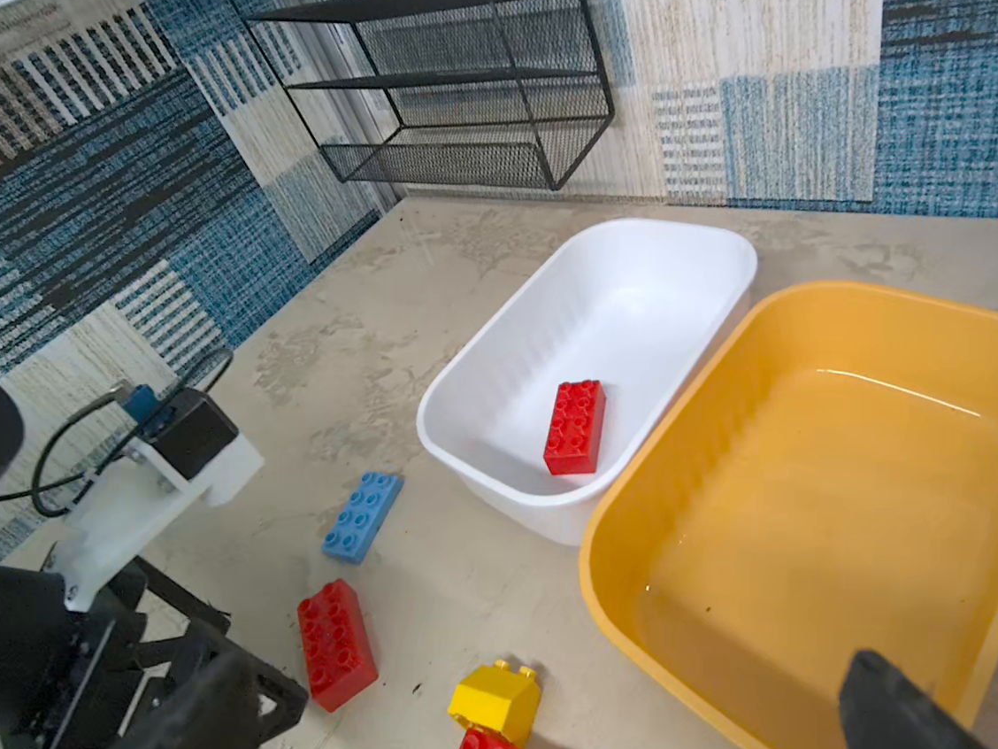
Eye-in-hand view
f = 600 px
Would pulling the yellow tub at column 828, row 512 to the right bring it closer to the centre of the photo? no
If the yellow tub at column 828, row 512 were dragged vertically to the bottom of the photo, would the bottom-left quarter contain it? no
